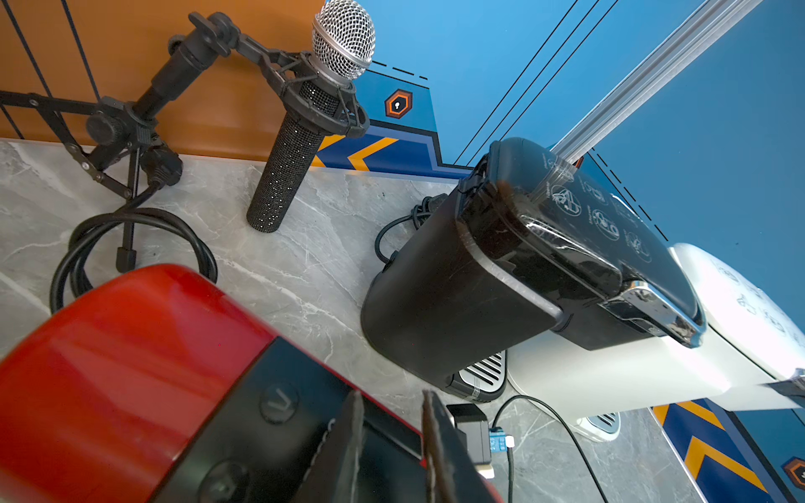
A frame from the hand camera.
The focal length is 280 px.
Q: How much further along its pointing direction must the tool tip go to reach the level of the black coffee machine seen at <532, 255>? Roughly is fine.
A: That'd be 10 cm.
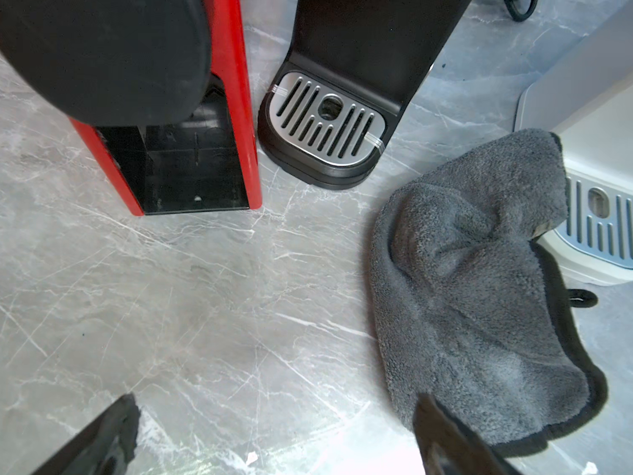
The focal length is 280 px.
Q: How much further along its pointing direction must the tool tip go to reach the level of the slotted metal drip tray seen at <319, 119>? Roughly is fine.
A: That'd be 21 cm.
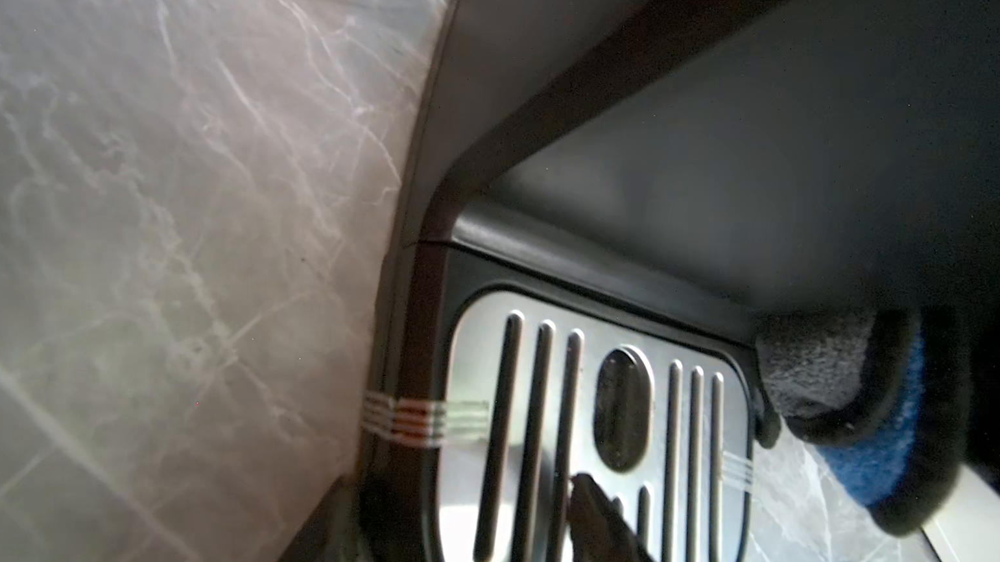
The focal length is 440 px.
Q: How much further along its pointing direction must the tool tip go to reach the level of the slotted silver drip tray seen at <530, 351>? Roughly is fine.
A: That'd be 2 cm.
